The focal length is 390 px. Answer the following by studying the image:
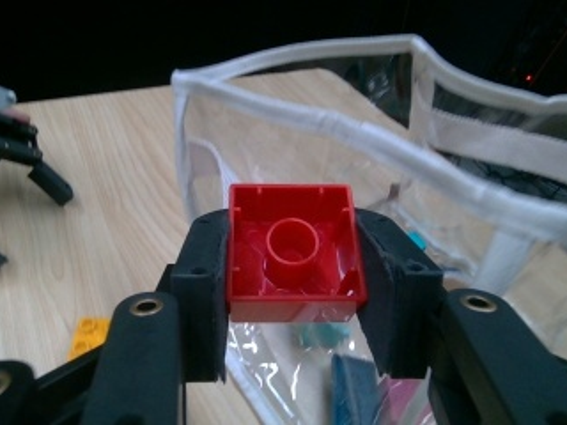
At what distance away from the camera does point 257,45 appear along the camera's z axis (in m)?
1.526

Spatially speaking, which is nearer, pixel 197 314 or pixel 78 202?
pixel 197 314

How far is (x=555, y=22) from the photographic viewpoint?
1645 millimetres

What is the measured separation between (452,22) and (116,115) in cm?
136.9

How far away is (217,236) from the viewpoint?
89 mm

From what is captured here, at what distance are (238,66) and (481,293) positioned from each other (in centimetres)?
24.9

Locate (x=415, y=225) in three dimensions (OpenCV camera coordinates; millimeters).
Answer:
(136, 14, 411)

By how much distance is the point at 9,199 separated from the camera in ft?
1.096

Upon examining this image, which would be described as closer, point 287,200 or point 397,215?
point 287,200

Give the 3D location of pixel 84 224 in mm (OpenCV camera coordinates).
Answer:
(-178, 10, 332)

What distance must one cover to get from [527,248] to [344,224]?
5.6 centimetres

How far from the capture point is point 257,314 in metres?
0.093

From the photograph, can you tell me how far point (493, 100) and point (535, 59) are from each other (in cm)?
190.5

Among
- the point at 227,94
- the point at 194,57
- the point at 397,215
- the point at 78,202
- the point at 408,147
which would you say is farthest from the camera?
the point at 194,57

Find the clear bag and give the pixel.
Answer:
(309, 115)

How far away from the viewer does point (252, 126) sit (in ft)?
0.675

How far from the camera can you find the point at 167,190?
1.255ft

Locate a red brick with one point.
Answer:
(291, 254)

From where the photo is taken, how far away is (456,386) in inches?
2.70
